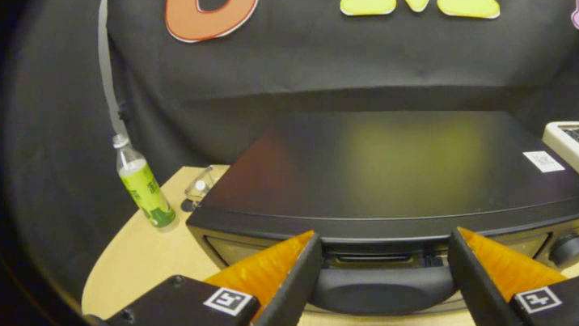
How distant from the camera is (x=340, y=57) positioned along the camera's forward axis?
1.545 feet

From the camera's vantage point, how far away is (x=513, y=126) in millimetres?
214

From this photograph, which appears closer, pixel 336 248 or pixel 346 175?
pixel 336 248

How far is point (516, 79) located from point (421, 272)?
1.736ft

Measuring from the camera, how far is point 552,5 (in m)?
0.25

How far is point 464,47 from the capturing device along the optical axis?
0.39m

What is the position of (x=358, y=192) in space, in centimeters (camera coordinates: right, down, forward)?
(4.8, 2.4, 18.2)

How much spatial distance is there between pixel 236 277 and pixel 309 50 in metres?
0.49

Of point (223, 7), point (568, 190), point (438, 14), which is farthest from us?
point (223, 7)

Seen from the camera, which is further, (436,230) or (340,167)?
(340,167)

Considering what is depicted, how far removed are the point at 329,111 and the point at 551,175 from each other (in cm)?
42.5

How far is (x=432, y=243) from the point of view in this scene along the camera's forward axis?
130mm

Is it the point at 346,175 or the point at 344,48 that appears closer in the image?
the point at 346,175

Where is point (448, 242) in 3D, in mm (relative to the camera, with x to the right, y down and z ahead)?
(86, 56, 127)

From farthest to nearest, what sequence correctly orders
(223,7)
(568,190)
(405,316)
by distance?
(223,7) > (405,316) > (568,190)

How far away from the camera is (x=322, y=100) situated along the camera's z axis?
1.681 ft

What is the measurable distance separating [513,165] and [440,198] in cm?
8.3

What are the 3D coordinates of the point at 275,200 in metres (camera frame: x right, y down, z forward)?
(-0.011, 0.031, 0.194)

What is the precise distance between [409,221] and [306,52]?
450 mm

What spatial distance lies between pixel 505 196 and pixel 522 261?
0.08 m

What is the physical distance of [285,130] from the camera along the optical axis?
1.019ft

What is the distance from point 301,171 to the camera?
0.731 feet

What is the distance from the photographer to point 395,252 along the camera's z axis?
0.14 metres
